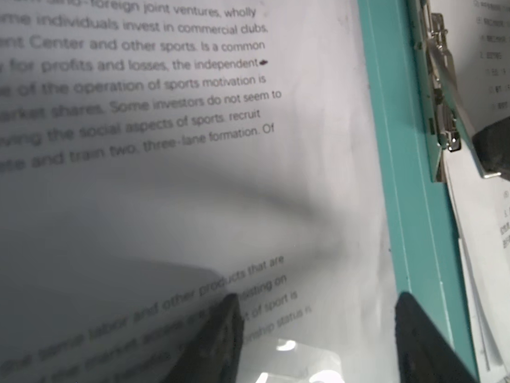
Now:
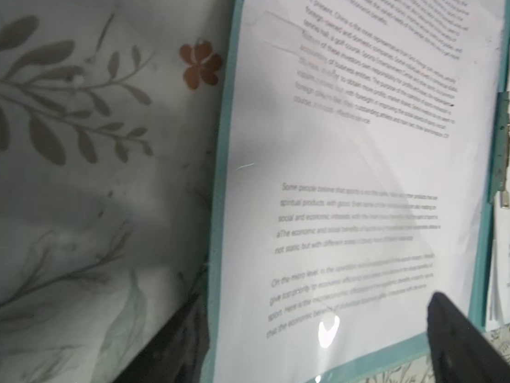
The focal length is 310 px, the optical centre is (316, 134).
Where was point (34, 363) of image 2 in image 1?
out of view
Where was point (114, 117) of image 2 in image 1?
out of view
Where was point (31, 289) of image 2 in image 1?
out of view
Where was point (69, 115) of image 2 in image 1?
out of view
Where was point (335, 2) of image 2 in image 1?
out of view
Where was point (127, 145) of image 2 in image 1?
out of view
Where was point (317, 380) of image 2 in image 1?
out of view
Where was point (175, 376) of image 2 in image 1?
on the gripper
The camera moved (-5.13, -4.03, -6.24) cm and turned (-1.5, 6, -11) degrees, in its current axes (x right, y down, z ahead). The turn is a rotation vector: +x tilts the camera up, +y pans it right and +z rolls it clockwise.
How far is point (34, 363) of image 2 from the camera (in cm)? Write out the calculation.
Same point in image 1: out of view, so can't triangulate
Depth by eye ≈ 8.8 cm
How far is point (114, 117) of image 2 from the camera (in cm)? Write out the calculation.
Same point in image 1: out of view, so can't triangulate
Depth by eye ≈ 9.9 cm
